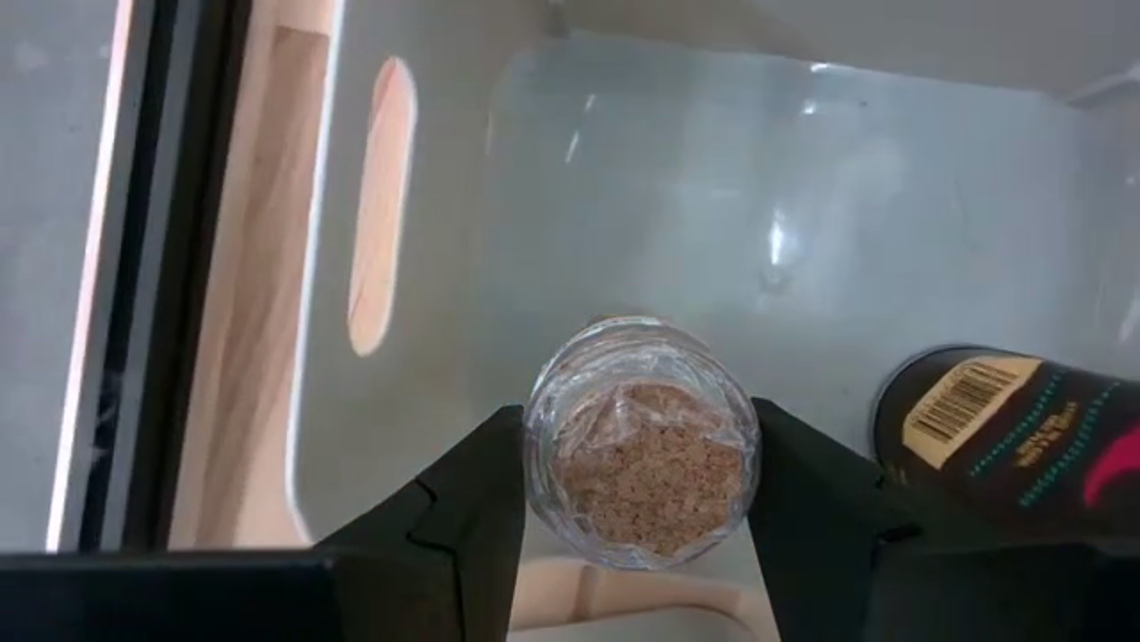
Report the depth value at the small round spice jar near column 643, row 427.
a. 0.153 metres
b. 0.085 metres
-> b. 0.085 metres
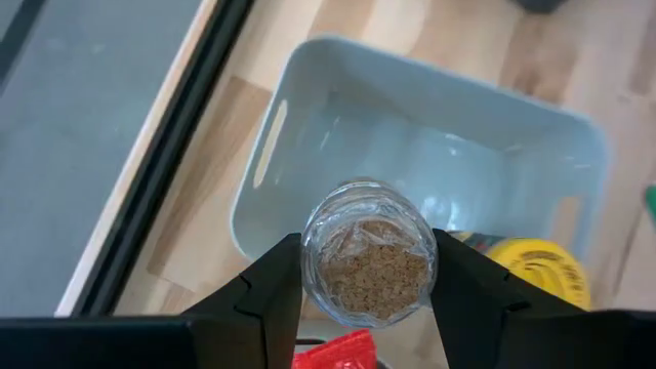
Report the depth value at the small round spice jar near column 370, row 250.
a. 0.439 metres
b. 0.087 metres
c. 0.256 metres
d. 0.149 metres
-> b. 0.087 metres
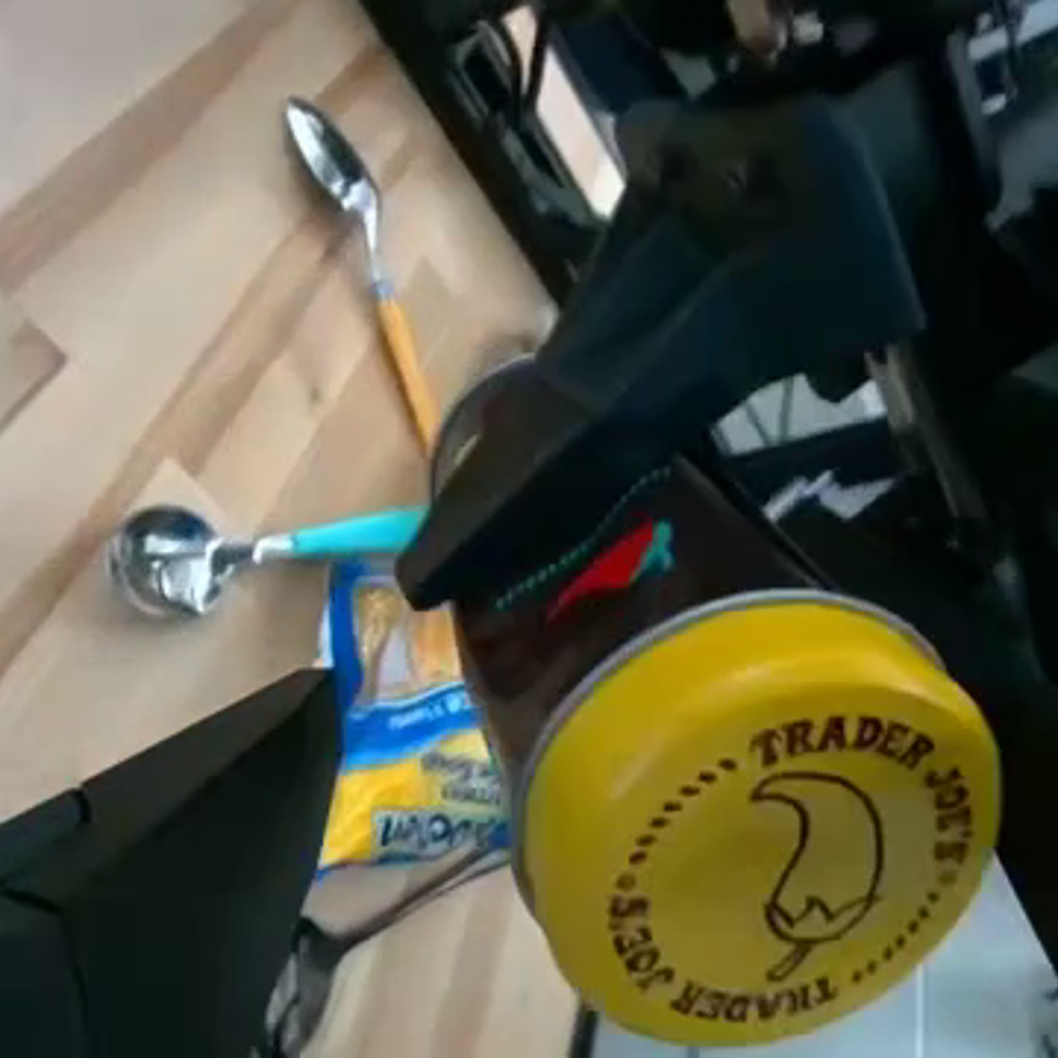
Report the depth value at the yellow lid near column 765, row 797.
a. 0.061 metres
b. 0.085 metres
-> b. 0.085 metres
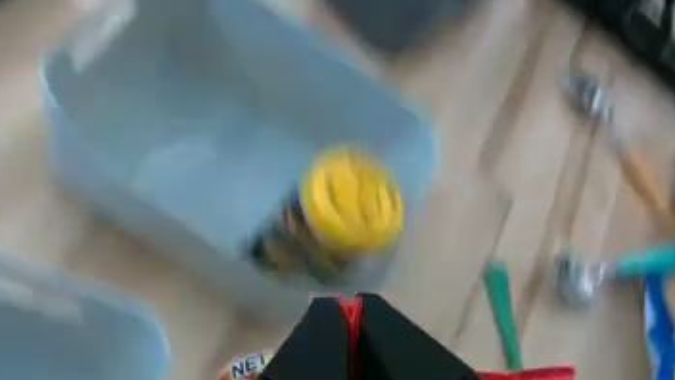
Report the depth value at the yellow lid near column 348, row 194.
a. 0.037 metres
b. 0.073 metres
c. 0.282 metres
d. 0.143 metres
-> c. 0.282 metres
